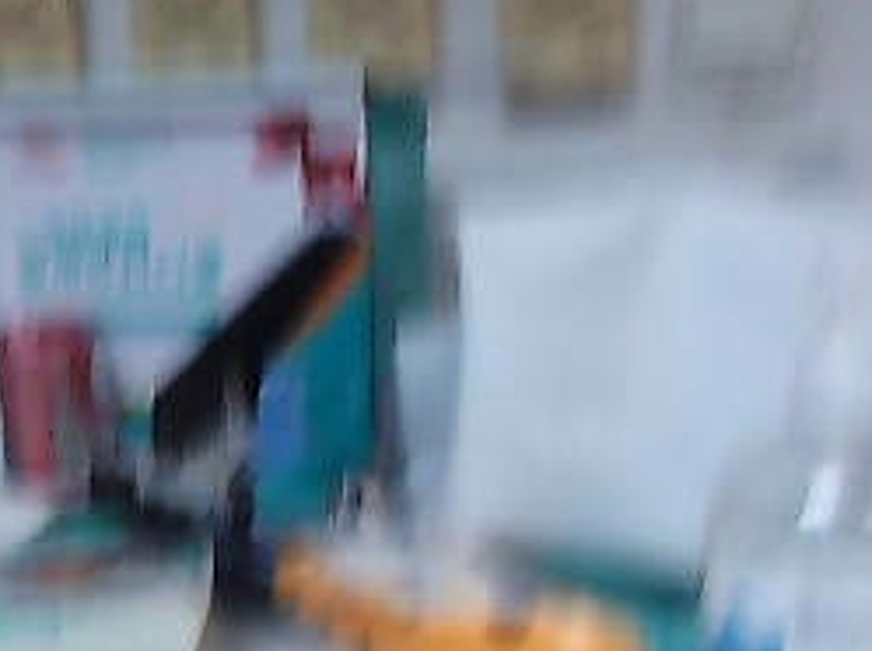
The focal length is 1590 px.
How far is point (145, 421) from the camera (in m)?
0.829
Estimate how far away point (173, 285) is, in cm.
94.7
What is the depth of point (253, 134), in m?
0.924
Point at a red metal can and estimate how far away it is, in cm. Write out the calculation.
Pixel: (47, 358)
Edge pixels: (3, 413), (104, 401)
Span in pixels = √((104 - 3)² + (413 - 401)²) = 102 px
True span ≈ 5.6 cm
Depth = focal length · true span / span in pixels = 1590 · 5.6 / 102 = 87.3 cm
